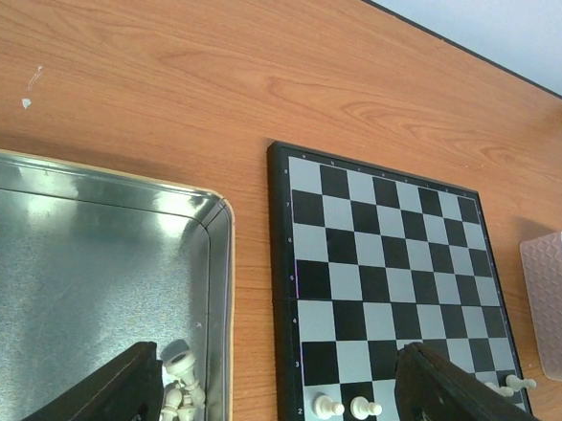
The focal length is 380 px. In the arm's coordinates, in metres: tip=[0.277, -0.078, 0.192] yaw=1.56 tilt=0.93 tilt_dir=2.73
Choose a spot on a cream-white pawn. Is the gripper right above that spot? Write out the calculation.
Cream-white pawn: at (512, 382)
Going straight down, the gripper lands at: (152, 380)
Error right in the image ≈ 0.342 m
Error up in the image ≈ 0.001 m
Image right, in the arm's axes = (cos(yaw), sin(yaw)) = (cos(1.56), sin(1.56)) = (0.011, 1.000)
Image up, in the arm's axes = (-sin(yaw), cos(yaw)) = (-1.000, 0.011)
Move = error right × image right + error up × image up = 0.342 × (0.011, 1.000) + 0.001 × (-1.000, 0.011) = (0.003, 0.342) m
Goal = tip + move = (0.277, -0.078) + (0.003, 0.342) = (0.280, 0.264) m
Distance to move = √(0.003² + 0.342²) = 0.342 m
Lined up (within 0.02 m)? 0.342 ≥ 0.02, so no
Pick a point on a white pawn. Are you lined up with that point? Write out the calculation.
White pawn: at (361, 407)
Going straight down, the gripper lands at: (152, 380)
Error right in the image ≈ 0.151 m
Error up in the image ≈ -0.018 m
Image right, in the arm's axes = (cos(yaw), sin(yaw)) = (cos(1.56), sin(1.56)) = (0.011, 1.000)
Image up, in the arm's axes = (-sin(yaw), cos(yaw)) = (-1.000, 0.011)
Move = error right × image right + error up × image up = 0.151 × (0.011, 1.000) + (-0.018) × (-1.000, 0.011) = (0.020, 0.151) m
Goal = tip + move = (0.277, -0.078) + (0.020, 0.151) = (0.297, 0.073) m
Distance to move = √(0.020² + 0.151²) = 0.152 m
Lined up (within 0.02 m)? 0.152 ≥ 0.02, so no
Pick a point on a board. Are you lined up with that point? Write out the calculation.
Board: at (383, 263)
Going straight down, the gripper lands at: (152, 380)
Error right in the image ≈ 0.193 m
Error up in the image ≈ 0.102 m
Image right, in the arm's axes = (cos(yaw), sin(yaw)) = (cos(1.56), sin(1.56)) = (0.011, 1.000)
Image up, in the arm's axes = (-sin(yaw), cos(yaw)) = (-1.000, 0.011)
Move = error right × image right + error up × image up = 0.193 × (0.011, 1.000) + 0.102 × (-1.000, 0.011) = (-0.100, 0.194) m
Goal = tip + move = (0.277, -0.078) + (-0.100, 0.194) = (0.177, 0.116) m
Distance to move = √((-0.100)² + 0.194²) = 0.218 m
Lined up (within 0.02 m)? 0.218 ≥ 0.02, so no
